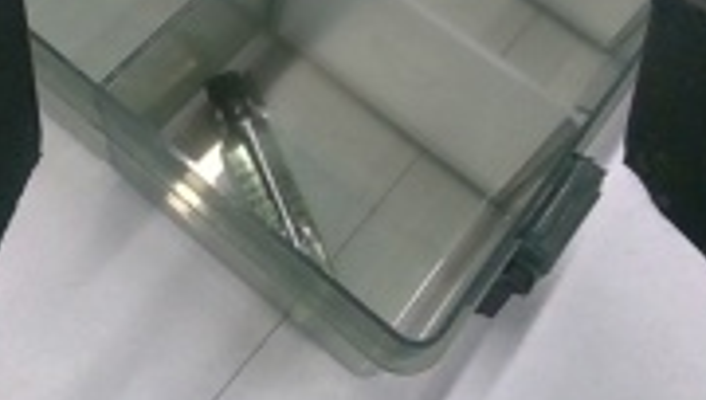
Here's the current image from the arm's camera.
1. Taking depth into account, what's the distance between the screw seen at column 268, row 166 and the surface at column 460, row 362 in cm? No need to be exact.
5 centimetres
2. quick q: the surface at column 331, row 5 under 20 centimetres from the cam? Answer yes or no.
Yes
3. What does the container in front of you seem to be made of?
It seems to be made of clear, tinted plastic.
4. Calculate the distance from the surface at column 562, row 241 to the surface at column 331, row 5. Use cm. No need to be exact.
6 centimetres
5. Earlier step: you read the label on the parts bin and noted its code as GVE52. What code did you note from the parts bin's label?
GVE52
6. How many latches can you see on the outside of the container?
I can see one latch.
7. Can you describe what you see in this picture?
A see-through, grey-green container with divided compartments sits on a white surface, with a slim metallic item that looks like a screw lying inside it.
